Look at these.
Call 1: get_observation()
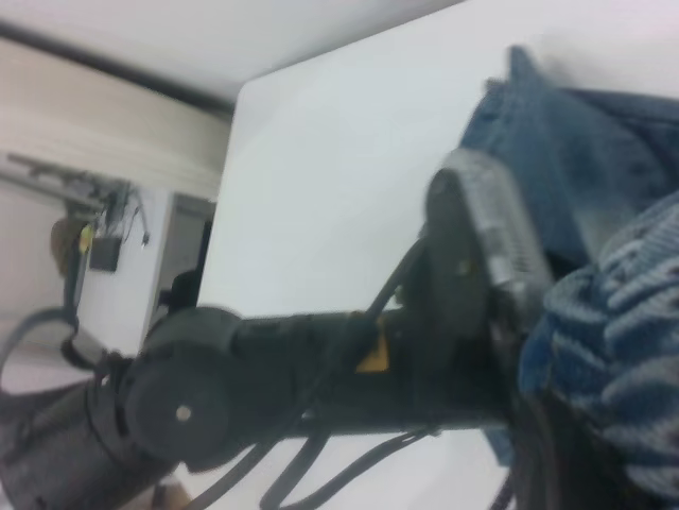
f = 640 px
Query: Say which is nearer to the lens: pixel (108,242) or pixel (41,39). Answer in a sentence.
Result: Of pixel (108,242) and pixel (41,39), nearest the camera position is pixel (41,39).
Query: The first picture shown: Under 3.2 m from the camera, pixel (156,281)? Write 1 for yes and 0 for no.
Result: 1
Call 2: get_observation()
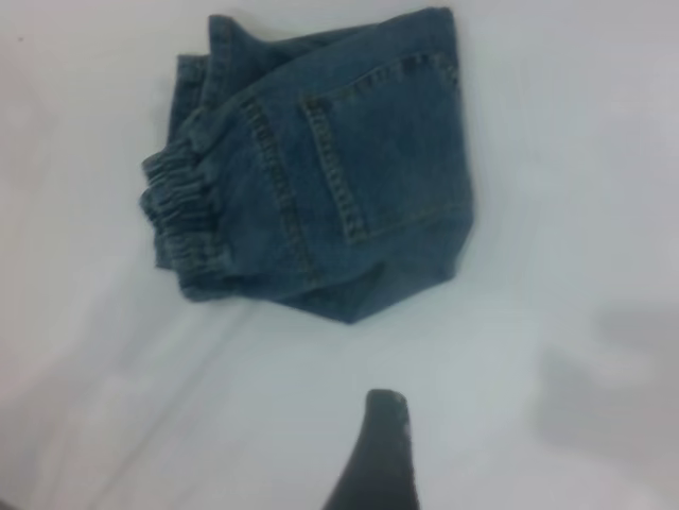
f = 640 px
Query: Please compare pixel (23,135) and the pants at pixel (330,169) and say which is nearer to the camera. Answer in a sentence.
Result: Comparing how far pixel (23,135) and the pants at pixel (330,169) are from the camera, the nearer is the pants at pixel (330,169).
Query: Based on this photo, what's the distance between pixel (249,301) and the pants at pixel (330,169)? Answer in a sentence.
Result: The segment joining pixel (249,301) and the pants at pixel (330,169) has a length of 0.139 m.
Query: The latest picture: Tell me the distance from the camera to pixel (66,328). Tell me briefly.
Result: From the lens, pixel (66,328) is about 0.605 m away.
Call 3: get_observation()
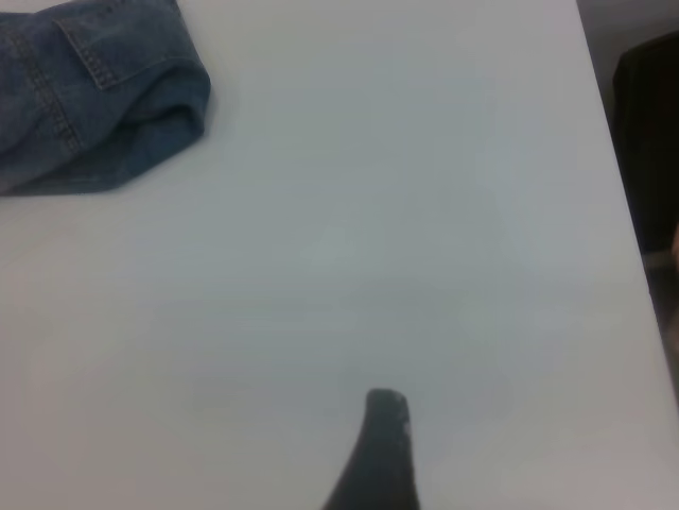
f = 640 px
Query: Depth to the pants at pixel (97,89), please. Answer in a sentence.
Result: In this image, the depth of the pants at pixel (97,89) is roughly 0.549 m.
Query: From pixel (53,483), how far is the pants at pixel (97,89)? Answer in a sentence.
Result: The direct distance between pixel (53,483) and the pants at pixel (97,89) works out to 0.315 m.
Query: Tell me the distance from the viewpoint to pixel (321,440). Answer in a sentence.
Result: Seen from the camera, pixel (321,440) lies at a depth of 0.432 m.
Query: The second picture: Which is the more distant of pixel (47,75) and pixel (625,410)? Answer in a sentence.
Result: In terms of distance to the camera, between pixel (47,75) and pixel (625,410) the larger belongs to pixel (47,75).
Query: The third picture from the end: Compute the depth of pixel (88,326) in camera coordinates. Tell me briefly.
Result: The distance between the lens and pixel (88,326) is 2.295 m.
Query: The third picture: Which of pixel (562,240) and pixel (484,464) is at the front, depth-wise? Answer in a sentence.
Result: Pixel (562,240) and pixel (484,464) differ in depth, and the closer of them is pixel (484,464).
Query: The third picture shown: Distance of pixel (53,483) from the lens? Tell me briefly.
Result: Pixel (53,483) appears at a camera distance of 0.427 m.
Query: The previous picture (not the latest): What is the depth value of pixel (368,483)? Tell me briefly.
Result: The range from the camera to pixel (368,483) is 0.091 m.
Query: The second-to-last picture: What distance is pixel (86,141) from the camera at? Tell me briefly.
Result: Pixel (86,141) is at a depth of 0.608 m.
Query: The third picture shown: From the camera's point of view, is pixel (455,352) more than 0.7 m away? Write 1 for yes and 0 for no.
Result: 0
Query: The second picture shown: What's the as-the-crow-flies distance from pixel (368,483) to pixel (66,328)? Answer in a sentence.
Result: Pixel (66,328) lies at a distance from pixel (368,483) of about 0.574 m.
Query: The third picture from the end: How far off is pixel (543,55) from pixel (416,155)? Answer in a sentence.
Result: Measured point to point, pixel (416,155) and pixel (543,55) are 0.136 m apart.
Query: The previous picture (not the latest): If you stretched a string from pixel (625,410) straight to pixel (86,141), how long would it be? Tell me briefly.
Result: As the crow flies, pixel (625,410) to pixel (86,141) is 0.510 m.
